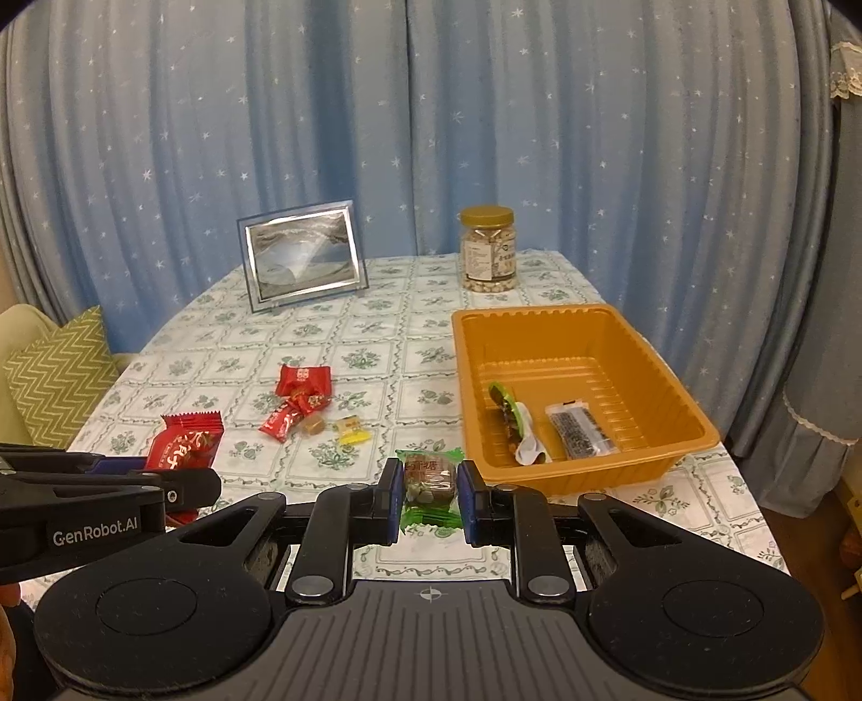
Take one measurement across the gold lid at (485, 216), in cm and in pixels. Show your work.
Actual size ≈ 9.3 cm
Edge pixels: (459, 216), (514, 216)
Apparent size = 514 - 459 = 55 px
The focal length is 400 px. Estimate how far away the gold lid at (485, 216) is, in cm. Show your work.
Depth = focal length · actual size / apparent size = 400 · 9.3 / 55 = 67.6 cm
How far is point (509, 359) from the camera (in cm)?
50.7
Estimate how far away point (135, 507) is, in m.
0.09
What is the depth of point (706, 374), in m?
1.18
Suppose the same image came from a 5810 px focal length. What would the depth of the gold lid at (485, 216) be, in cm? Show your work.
Depth = focal length · actual size / apparent size = 5810 · 9.3 / 55 = 982.4 cm
